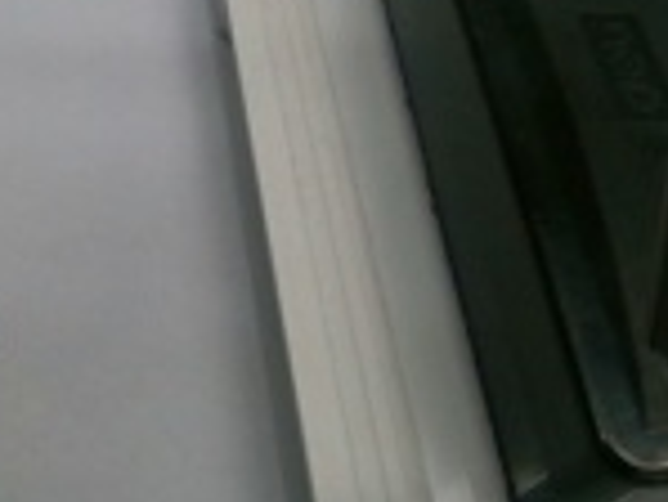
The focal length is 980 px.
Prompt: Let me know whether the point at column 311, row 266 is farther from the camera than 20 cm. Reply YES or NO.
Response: NO.

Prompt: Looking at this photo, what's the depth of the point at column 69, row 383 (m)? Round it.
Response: 0.15 m.

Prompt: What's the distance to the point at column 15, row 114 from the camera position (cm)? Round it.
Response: 17 cm.

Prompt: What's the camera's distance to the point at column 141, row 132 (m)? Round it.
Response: 0.17 m.

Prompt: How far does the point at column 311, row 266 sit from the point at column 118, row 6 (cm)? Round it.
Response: 7 cm.

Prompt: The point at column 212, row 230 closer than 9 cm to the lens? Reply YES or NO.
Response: NO.

